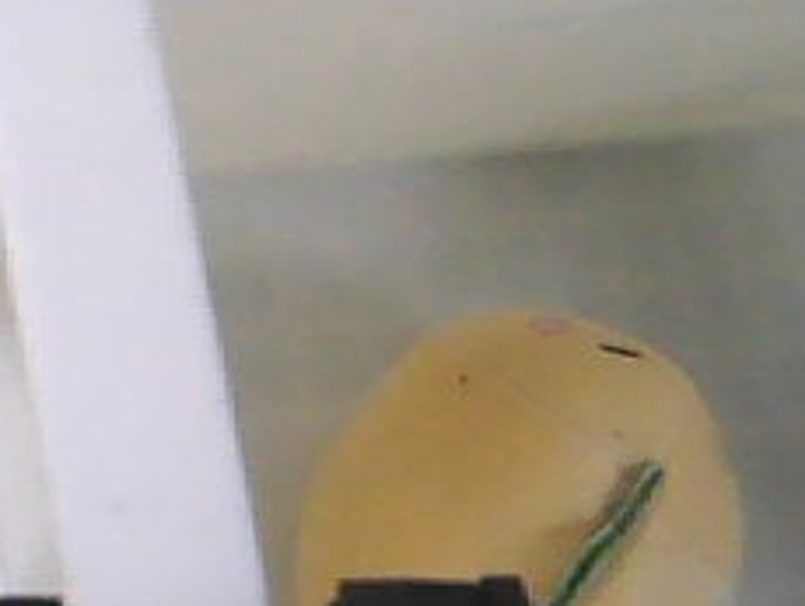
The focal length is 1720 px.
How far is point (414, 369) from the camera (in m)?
0.340
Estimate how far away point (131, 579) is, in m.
0.112
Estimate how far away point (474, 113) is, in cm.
37.6
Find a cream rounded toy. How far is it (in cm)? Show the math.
Location: (544, 450)
Opposite edges: (331, 450), (737, 571)
Apparent size = sqrt((737 - 331)**2 + (571 - 450)**2) = 424 px
Actual size ~ 8.0 cm
Distance = focal length * actual size / apparent size = 1720 * 8.0 / 424 = 32.5 cm
